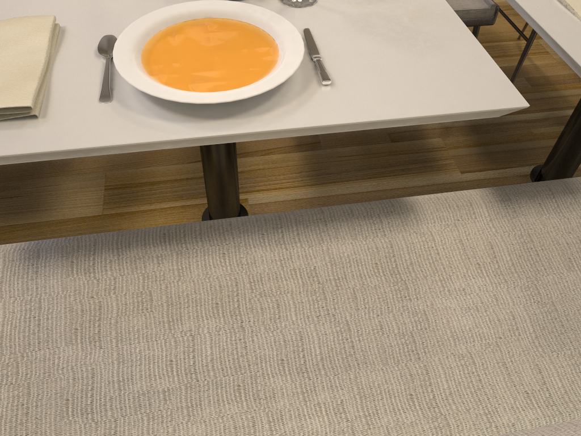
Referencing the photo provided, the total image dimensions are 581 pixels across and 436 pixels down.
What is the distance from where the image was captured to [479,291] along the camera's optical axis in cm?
92

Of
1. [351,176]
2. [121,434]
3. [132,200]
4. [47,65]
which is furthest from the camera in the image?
[351,176]

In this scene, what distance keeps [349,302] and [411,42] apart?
0.50 m

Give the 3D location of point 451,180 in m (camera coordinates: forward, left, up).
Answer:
(1.77, -0.57, 0.06)

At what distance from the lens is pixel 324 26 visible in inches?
38.4

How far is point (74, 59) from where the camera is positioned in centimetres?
87

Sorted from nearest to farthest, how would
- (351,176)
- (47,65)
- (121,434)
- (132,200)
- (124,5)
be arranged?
(121,434) → (47,65) → (124,5) → (132,200) → (351,176)

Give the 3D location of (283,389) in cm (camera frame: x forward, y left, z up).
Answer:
(81, 1, -31)

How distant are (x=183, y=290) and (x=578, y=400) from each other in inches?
26.9

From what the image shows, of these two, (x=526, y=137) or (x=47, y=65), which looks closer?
(x=47, y=65)

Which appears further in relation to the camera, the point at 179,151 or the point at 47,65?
the point at 179,151

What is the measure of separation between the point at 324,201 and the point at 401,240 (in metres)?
0.75

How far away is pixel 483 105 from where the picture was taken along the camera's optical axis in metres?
0.82

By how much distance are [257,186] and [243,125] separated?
0.96 m

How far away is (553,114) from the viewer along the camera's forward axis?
2.05 metres

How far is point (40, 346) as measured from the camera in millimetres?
813

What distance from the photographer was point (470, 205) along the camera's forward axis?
3.28 ft

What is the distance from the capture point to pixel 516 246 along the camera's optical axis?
96 centimetres

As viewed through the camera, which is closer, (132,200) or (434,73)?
(434,73)

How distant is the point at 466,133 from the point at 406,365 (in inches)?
52.0

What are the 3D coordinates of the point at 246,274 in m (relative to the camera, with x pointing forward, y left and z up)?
(0.90, 0.08, -0.14)

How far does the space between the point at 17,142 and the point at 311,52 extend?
19.7 inches

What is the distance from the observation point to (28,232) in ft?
5.13
